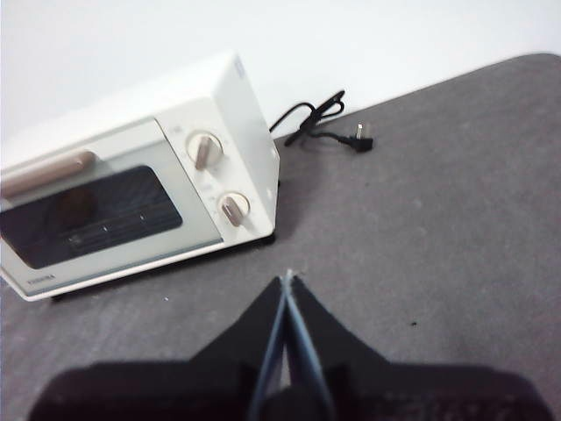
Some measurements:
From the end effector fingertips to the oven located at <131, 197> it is 36.2 cm.
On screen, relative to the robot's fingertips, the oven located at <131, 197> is higher.
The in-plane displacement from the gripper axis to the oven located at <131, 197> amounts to 17.5 cm left and 7.7 cm down.
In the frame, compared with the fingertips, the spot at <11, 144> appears higher.
